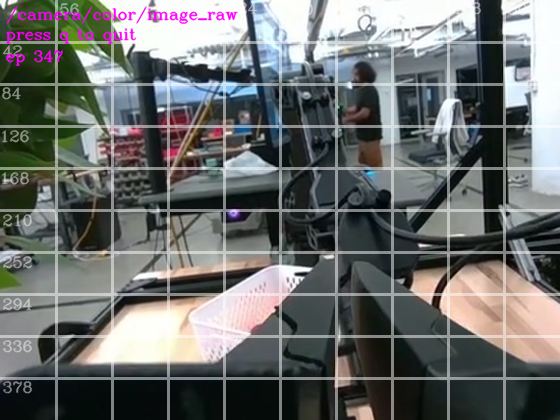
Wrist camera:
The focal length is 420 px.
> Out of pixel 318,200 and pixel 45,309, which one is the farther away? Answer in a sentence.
The farther one is pixel 45,309.
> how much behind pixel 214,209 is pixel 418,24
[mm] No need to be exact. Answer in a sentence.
That's about 3497 mm.
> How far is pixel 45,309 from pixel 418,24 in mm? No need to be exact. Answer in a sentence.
It's about 4599 mm.
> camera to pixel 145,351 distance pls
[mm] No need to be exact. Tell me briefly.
Approximately 625 mm.
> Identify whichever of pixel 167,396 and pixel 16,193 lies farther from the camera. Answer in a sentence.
I'd go with pixel 16,193.
